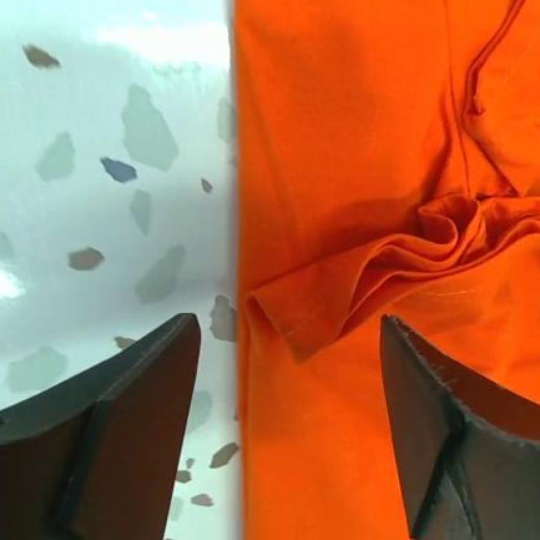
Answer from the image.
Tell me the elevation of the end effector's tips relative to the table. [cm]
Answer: Approximately 4.2 centimeters.
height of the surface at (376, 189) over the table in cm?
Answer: Approximately 1.6 centimeters.
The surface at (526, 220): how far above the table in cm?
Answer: Approximately 3.0 centimeters.
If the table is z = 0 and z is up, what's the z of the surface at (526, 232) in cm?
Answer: Approximately 3.2 centimeters.
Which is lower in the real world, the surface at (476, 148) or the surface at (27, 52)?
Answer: The surface at (27, 52).
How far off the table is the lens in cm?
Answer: Approximately 16.8 centimeters.
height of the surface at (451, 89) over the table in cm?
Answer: Approximately 1.9 centimeters.
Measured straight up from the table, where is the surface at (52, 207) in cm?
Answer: Approximately 0.0 centimeters.
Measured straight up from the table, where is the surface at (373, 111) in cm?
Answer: Approximately 1.9 centimeters.
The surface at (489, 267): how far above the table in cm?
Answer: Approximately 4.3 centimeters.
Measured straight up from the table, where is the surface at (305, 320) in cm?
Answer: Approximately 3.0 centimeters.
